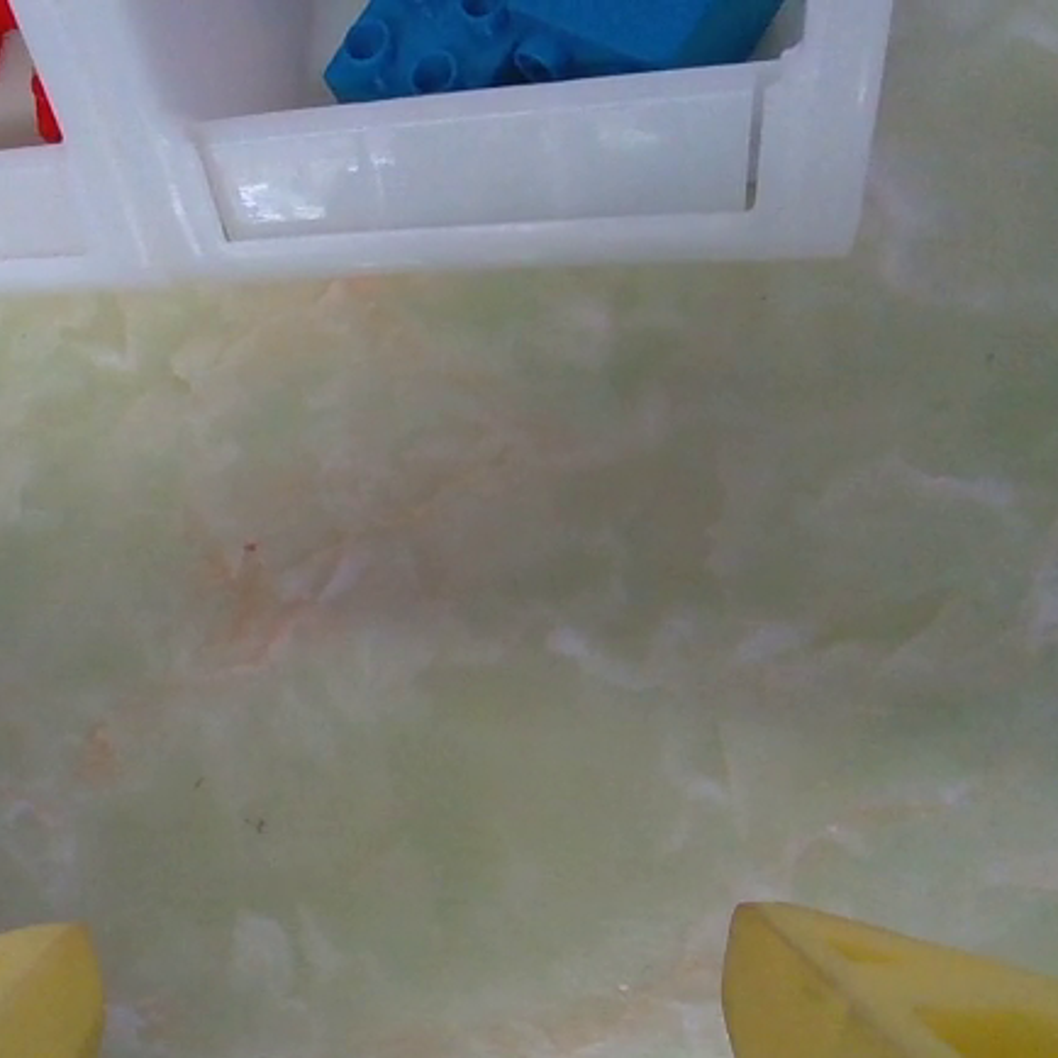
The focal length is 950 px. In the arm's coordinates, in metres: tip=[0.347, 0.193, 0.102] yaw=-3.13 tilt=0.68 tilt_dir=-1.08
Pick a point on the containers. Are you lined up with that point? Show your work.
Containers: pixel (461, 171)
Spot straight below the gripper: (578, 854)
Error right in the picture ≈ -0.004 m
Error up in the picture ≈ 0.111 m
Picture right, in the arm's axes = (cos(yaw), sin(yaw)) = (cos(-3.13), sin(-3.13)) = (-1.000, -0.012)
Picture up, in the arm's axes = (-sin(yaw), cos(yaw)) = (0.012, -1.000)
Move = error right · picture right + error up · picture up = -0.004 · (-1.000, -0.012) + 0.111 · (0.012, -1.000) = (0.005, -0.111) m
Target = tip + move = (0.347, 0.193) + (0.005, -0.111) = (0.352, 0.082) m
Length of the move = √(0.005² + (-0.111)²) = 0.111 m
Lined up (within 0.02 m)? 0.111 ≥ 0.02, so no
